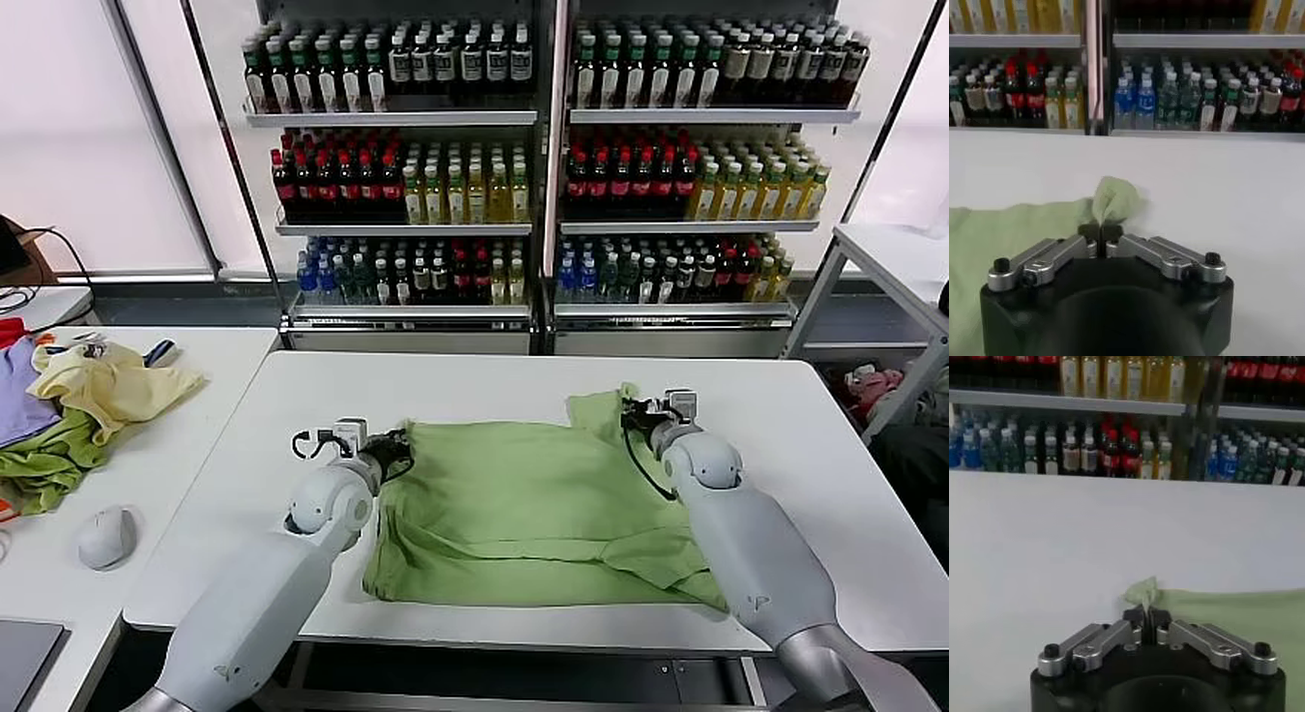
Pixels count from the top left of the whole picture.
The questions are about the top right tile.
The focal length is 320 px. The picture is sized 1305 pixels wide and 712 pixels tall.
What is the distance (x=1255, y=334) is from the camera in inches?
10.44

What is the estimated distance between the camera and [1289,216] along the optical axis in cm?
38.9

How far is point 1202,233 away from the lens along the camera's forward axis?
0.36m

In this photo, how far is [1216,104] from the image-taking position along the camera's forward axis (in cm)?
114.8

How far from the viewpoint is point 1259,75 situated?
1178 millimetres

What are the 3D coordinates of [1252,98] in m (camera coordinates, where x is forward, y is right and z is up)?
(1.095, 0.422, 0.269)

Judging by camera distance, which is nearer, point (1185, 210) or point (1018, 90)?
point (1185, 210)

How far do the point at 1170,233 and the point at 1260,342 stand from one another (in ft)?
0.44

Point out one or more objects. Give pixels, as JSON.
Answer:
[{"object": "shirt", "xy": [1114, 200]}]

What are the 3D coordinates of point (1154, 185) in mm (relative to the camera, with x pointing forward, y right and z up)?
(432, 37, -10)

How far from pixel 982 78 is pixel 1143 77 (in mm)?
604

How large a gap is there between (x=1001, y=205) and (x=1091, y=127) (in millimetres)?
737

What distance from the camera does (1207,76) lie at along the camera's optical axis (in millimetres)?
1152

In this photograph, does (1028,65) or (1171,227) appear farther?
(1028,65)

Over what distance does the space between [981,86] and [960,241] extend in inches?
37.23

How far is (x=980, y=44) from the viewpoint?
40.27 inches

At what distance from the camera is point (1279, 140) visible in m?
1.12

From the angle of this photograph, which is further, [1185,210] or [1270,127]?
[1270,127]
